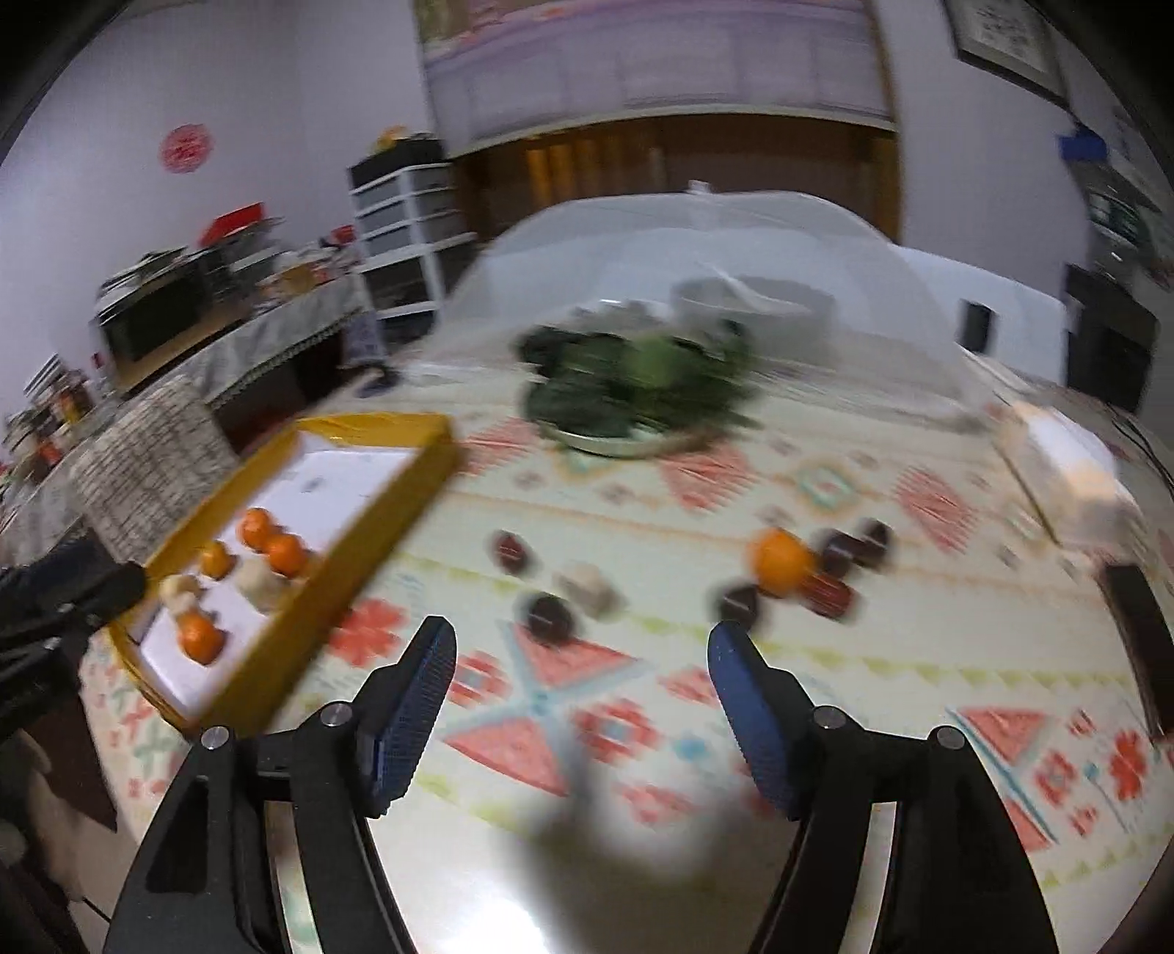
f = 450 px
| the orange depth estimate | 21.0 cm |
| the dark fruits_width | 2.6 cm |
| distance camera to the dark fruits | 21.8 cm |
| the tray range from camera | 18.0 cm |
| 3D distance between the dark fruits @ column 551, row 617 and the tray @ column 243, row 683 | 17.8 cm |
